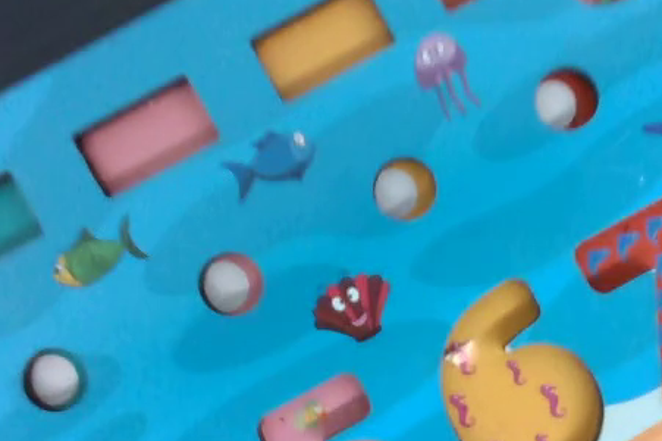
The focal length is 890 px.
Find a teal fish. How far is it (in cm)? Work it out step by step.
Pixel: (91, 257)
Endpoints: (55, 272), (129, 236)
Apparent size = √((129 − 55)² + (272 − 236)²) = 82 px
Real size ≈ 1.6 cm
Depth = focal length × real size ÷ apparent size = 890 × 1.6 ÷ 82 = 17.4 cm
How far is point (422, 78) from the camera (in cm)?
18.0
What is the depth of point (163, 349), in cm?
17.8
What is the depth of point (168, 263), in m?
0.178
